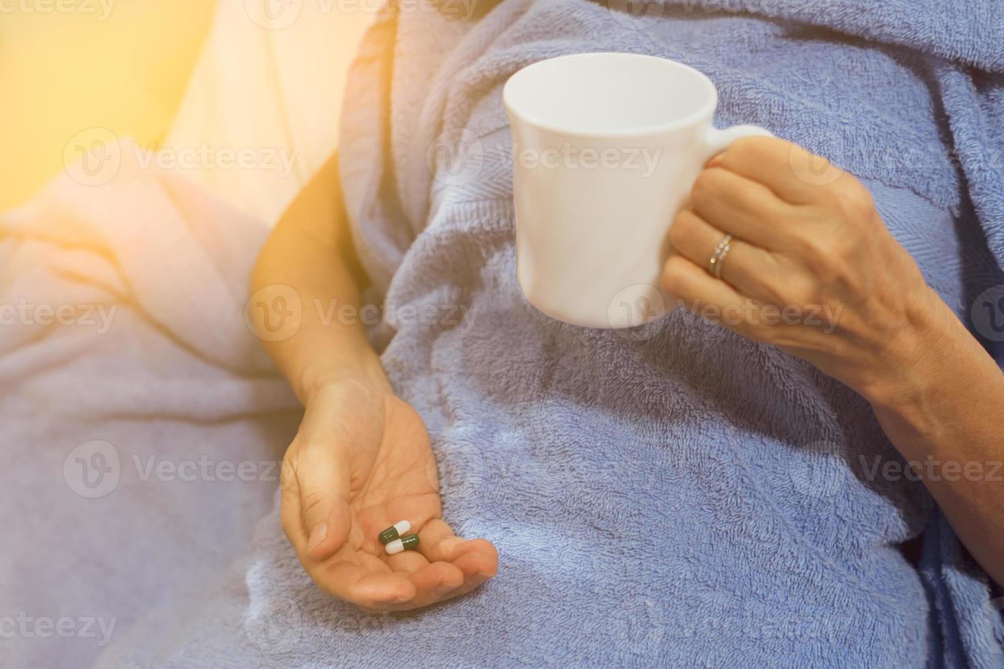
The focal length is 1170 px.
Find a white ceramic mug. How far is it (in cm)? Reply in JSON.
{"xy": [606, 177], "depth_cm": 44.5}
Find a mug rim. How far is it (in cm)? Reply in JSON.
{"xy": [615, 134], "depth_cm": 42.7}
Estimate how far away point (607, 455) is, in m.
0.571
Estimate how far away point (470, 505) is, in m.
0.579
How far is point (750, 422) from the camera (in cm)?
55.7
